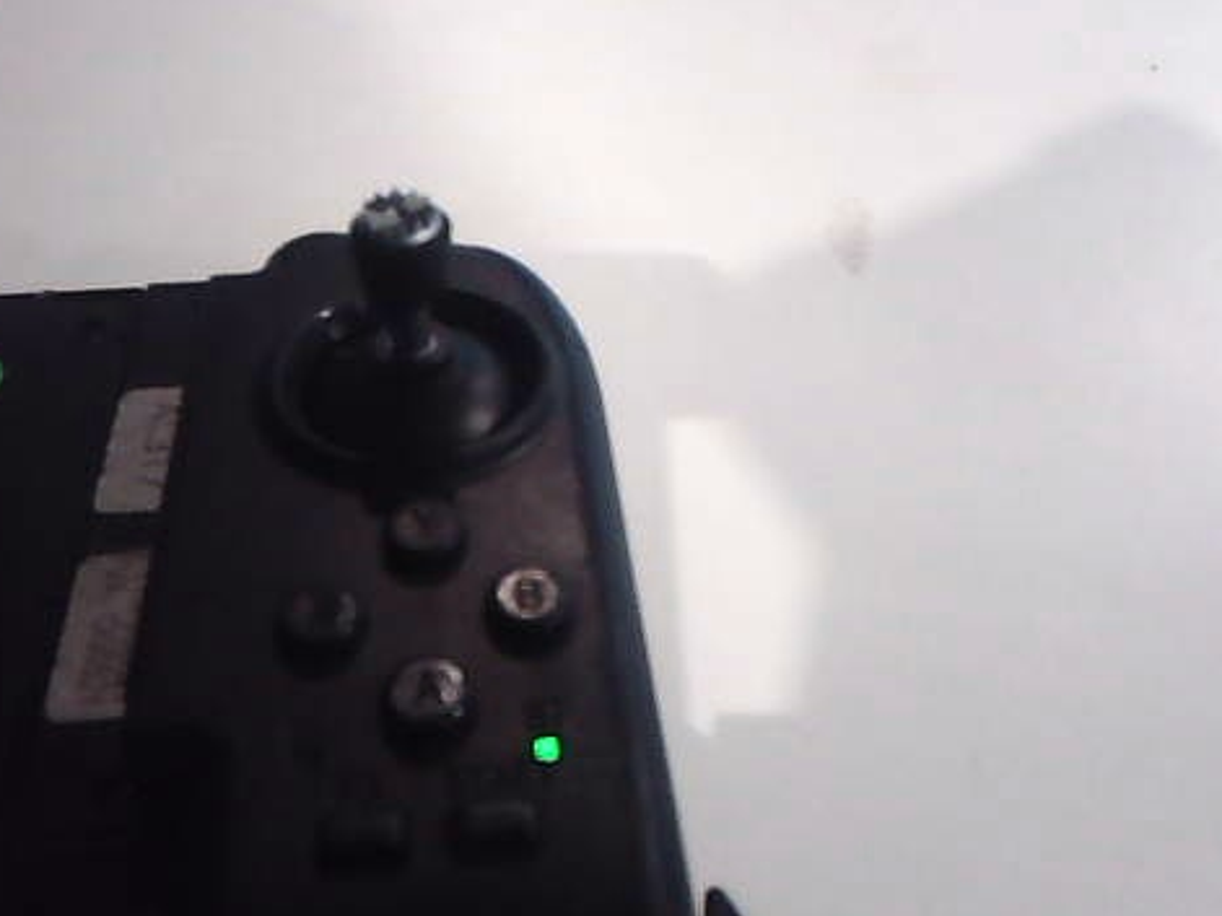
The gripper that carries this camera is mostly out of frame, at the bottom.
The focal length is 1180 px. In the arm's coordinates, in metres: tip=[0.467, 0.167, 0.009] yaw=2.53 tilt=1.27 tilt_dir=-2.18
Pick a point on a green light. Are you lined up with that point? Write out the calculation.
Green light: at (543, 748)
Going straight down, the gripper lands at: (447, 901)
Error right in the picture ≈ 0.008 m
Error up in the picture ≈ 0.007 m
Picture right, in the arm's axes = (cos(yaw), sin(yaw)) = (cos(2.53), sin(2.53)) = (-0.819, 0.574)
Picture up, in the arm's axes = (-sin(yaw), cos(yaw)) = (-0.574, -0.819)
Move = error right × picture right + error up × picture up = 0.008 × (-0.819, 0.574) + 0.007 × (-0.574, -0.819) = (-0.011, -0.001) m
Target = tip + move = (0.467, 0.167) + (-0.011, -0.001) = (0.456, 0.166) m
Length of the move = √((-0.011)² + (-0.001)²) = 0.011 m
Lined up (within 0.02 m)? 0.011 < 0.02, so yes
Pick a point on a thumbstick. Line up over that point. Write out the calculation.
Thumbstick: at (400, 253)
Going straight down, the gripper lands at: (447, 901)
Error right in the picture ≈ -0.007 m
Error up in the picture ≈ 0.048 m
Picture right, in the arm's axes = (cos(yaw), sin(yaw)) = (cos(2.53), sin(2.53)) = (-0.819, 0.574)
Picture up, in the arm's axes = (-sin(yaw), cos(yaw)) = (-0.574, -0.819)
Move = error right × picture right + error up × picture up = -0.007 × (-0.819, 0.574) + 0.048 × (-0.574, -0.819) = (-0.022, -0.043) m
Target = tip + move = (0.467, 0.167) + (-0.022, -0.043) = (0.445, 0.124) m
Length of the move = √((-0.022)² + (-0.043)²) = 0.048 m
Lined up already (within 0.02 m)? 0.048 ≥ 0.02, so no
